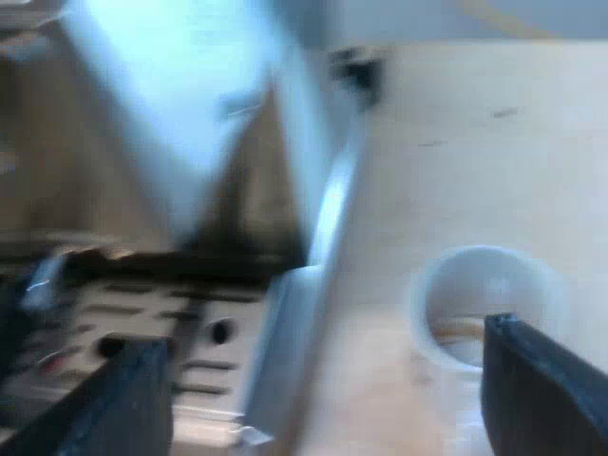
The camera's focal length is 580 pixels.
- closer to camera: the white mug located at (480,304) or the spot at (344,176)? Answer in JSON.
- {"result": "white mug located at (480,304)"}
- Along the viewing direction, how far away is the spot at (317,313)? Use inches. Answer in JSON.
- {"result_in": 16.3}
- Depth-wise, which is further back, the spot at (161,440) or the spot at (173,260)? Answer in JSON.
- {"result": "spot at (173,260)"}
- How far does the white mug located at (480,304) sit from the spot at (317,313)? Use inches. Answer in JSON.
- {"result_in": 4.4}
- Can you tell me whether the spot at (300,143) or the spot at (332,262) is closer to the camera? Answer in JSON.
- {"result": "spot at (300,143)"}
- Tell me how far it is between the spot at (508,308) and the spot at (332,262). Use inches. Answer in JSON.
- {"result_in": 5.2}
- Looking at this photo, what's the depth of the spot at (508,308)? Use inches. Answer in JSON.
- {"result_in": 14.9}
